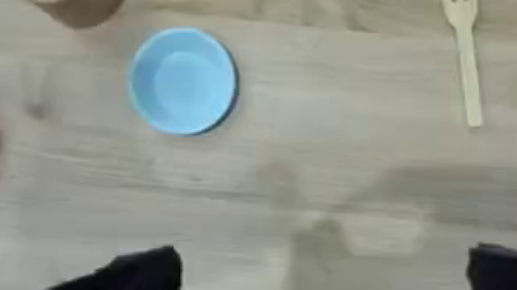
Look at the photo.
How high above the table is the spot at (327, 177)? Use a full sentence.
Relative to the table, the height of the spot at (327, 177) is 0.0 cm.
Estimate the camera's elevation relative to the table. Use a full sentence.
The camera is 48.3 cm above the table.
